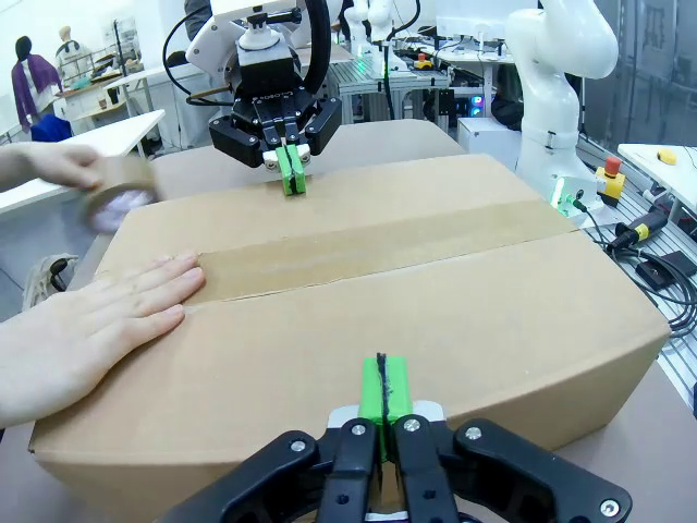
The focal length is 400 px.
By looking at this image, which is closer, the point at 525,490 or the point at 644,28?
the point at 525,490

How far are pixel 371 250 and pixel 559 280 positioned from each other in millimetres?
113

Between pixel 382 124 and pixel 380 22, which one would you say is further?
pixel 380 22

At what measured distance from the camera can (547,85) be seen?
1.907ft

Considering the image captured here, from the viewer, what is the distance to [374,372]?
131 mm

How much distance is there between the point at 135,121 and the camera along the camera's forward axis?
1.133 m

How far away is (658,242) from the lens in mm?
619

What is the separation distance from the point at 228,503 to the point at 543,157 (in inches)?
28.81

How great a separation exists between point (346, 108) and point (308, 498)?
214.6 cm

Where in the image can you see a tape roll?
(119, 191)

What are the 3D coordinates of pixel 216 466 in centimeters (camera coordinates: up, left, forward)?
(-7.6, 4.9, 13.1)

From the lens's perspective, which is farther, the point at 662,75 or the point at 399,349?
the point at 662,75

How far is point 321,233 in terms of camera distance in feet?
0.859

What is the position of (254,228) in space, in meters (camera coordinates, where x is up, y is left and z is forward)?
(0.027, 0.065, 0.275)

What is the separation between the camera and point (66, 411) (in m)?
0.151

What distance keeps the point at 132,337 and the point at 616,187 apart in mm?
922

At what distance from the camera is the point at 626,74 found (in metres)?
2.428

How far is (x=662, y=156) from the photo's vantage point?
77.5 centimetres
